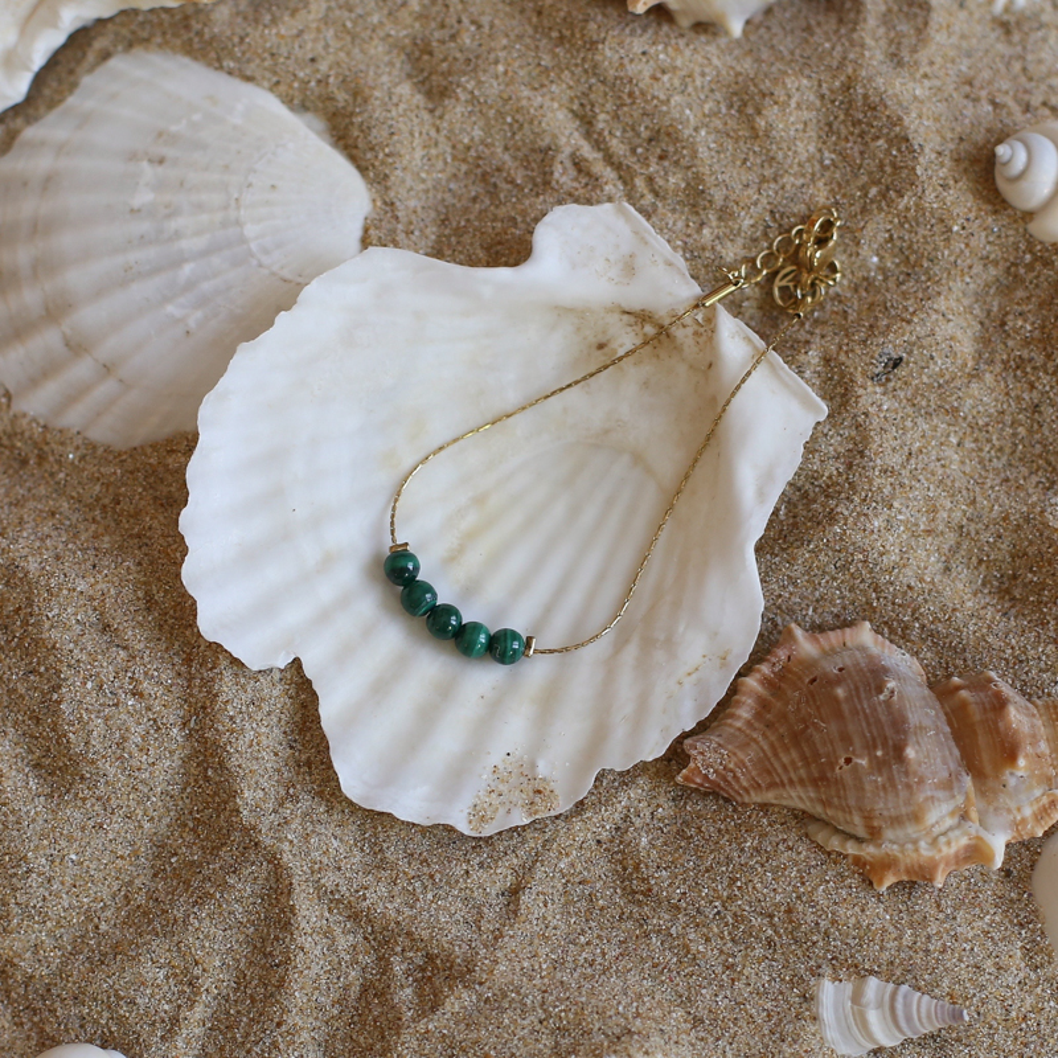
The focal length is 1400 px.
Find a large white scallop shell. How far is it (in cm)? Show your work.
Pixel: (492, 512)
Edges: (254, 665), (751, 332)
Size in the image = sqrt((751 - 254)**2 + (665 - 332)**2) = 598 px
True size ~ 9.9 cm
Distance = focal length * true size / size in the image = 1400 * 9.9 / 598 = 23.2 cm
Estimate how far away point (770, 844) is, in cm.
22.6
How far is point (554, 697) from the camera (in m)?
0.231
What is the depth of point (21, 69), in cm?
24.7
